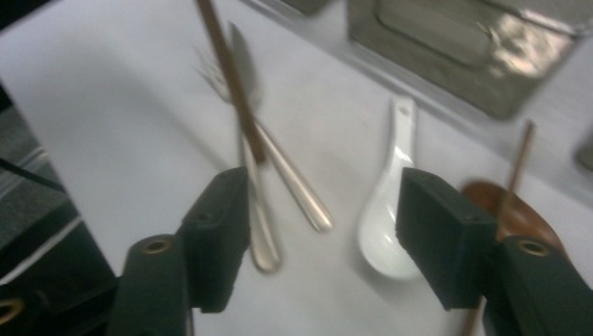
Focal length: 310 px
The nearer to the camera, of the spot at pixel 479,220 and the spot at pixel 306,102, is the spot at pixel 479,220.
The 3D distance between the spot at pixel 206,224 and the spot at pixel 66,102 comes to 308 mm.
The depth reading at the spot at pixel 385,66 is 249 mm.
